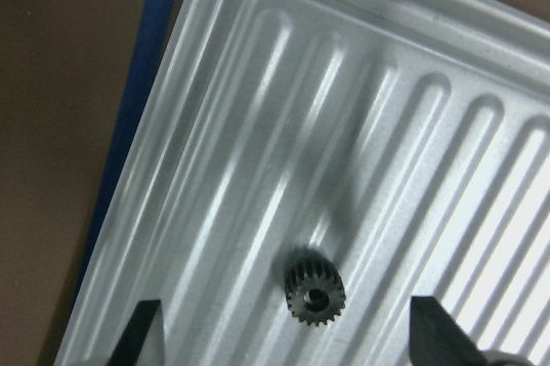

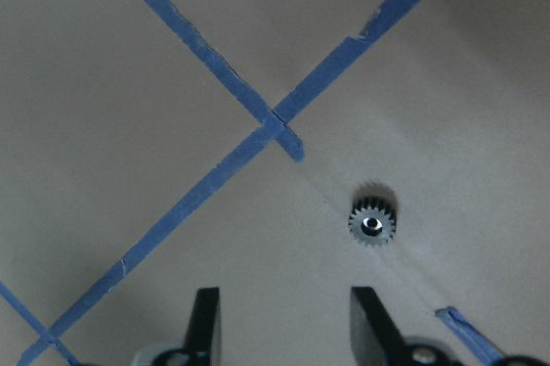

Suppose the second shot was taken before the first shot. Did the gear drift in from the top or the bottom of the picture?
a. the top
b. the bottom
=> a
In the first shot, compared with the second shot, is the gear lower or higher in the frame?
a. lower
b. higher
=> a
